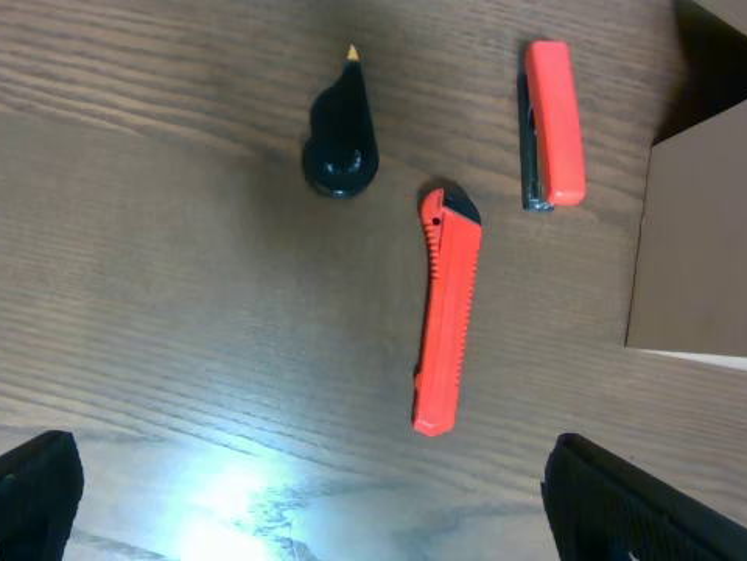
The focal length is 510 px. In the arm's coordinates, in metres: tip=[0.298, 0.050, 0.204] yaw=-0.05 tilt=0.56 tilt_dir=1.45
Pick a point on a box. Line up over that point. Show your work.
Box: pixel (725, 172)
Spot straight below the gripper: (290, 374)
Gap right in the image ≈ 0.227 m
Gap up in the image ≈ 0.110 m
Image right, in the arm's axes = (cos(yaw), sin(yaw)) = (cos(-0.05), sin(-0.05)) = (0.999, -0.050)
Image up, in the arm's axes = (-sin(yaw), cos(yaw)) = (0.050, 0.999)
Move = gap right × image right + gap up × image up = 0.227 × (0.999, -0.050) + 0.110 × (0.050, 0.999) = (0.232, 0.099) m
Goal = tip + move = (0.298, 0.050) + (0.232, 0.099) = (0.530, 0.149) m
Distance to move = √(0.232² + 0.099²) = 0.252 m
Lined up before the move (within 0.02 m)? 0.252 ≥ 0.02, so no
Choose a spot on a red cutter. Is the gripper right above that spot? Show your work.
Red cutter: pixel (448, 212)
Spot straight below the gripper: (290, 374)
Gap right in the image ≈ 0.095 m
Gap up in the image ≈ 0.098 m
Image right, in the arm's axes = (cos(yaw), sin(yaw)) = (cos(-0.05), sin(-0.05)) = (0.999, -0.050)
Image up, in the arm's axes = (-sin(yaw), cos(yaw)) = (0.050, 0.999)
Move = gap right × image right + gap up × image up = 0.095 × (0.999, -0.050) + 0.098 × (0.050, 0.999) = (0.100, 0.093) m
Goal = tip + move = (0.298, 0.050) + (0.100, 0.093) = (0.398, 0.143) m
Distance to move = √(0.100² + 0.093²) = 0.137 m
Lined up (within 0.02 m)? 0.137 ≥ 0.02, so no
